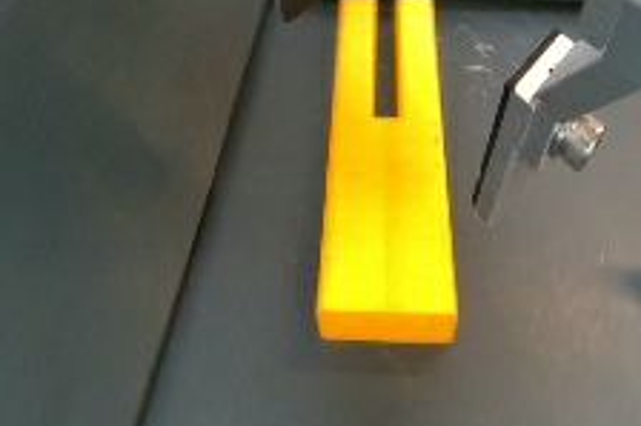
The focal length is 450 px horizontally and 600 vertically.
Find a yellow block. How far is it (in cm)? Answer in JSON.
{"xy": [387, 275], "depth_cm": 17.3}
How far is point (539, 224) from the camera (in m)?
0.206
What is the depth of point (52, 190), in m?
0.158
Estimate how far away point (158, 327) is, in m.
0.175
